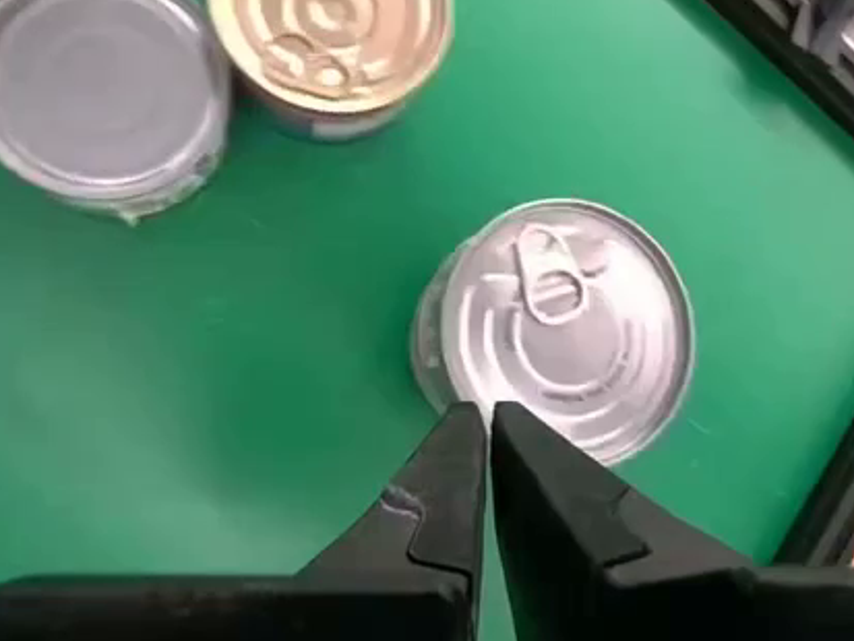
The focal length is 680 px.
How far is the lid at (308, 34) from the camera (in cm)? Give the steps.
Real size: about 8.3 cm
Opposite edges: (220, 34), (449, 34)
Size in pixels = 449 - 220 = 229 px
Distance from the camera = focal length * real size / size in pixels = 680 * 8.3 / 229 = 24.6 cm
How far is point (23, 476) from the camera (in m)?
0.244
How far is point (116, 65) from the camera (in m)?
0.236
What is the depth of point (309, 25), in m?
0.241
